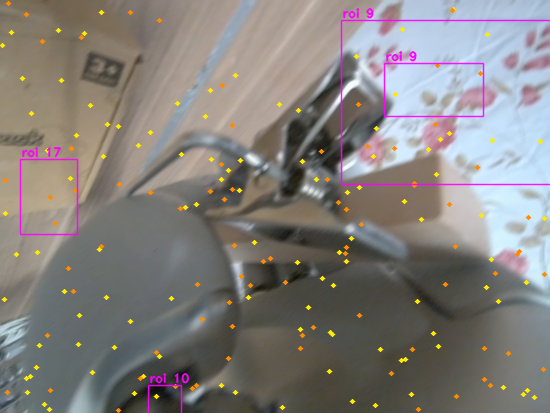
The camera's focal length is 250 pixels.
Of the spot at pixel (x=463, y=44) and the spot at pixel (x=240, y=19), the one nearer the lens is the spot at pixel (x=240, y=19).
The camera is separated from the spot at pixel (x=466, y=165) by 16.7 inches.
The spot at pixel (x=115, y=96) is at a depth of 6.7 inches.
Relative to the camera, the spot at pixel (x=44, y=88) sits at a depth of 5.5 inches.
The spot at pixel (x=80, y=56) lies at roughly 5.6 inches from the camera.
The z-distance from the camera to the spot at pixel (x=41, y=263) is 14.9 inches.
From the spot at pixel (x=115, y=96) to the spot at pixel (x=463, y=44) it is 19.2 inches.
